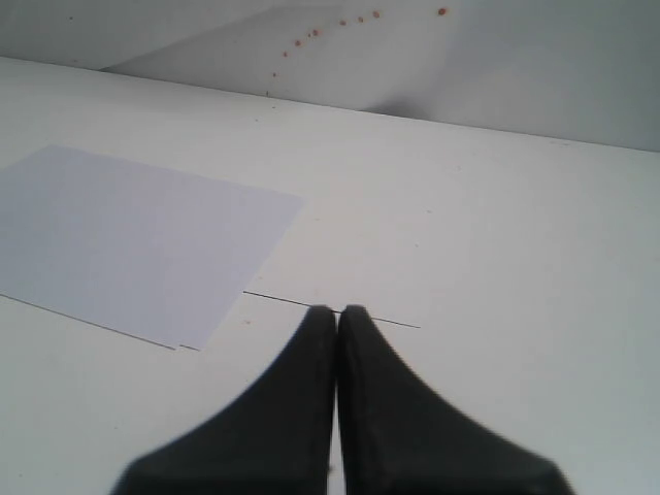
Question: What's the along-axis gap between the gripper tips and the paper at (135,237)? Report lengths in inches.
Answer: 12.2 in or so.

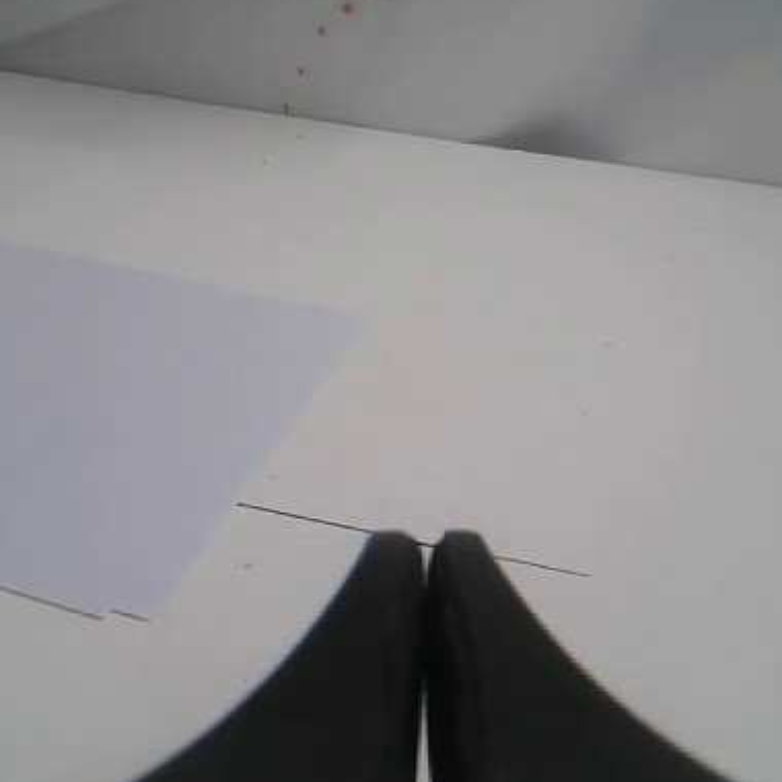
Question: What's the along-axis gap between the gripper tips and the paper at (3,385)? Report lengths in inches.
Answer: 12.5 in or so.

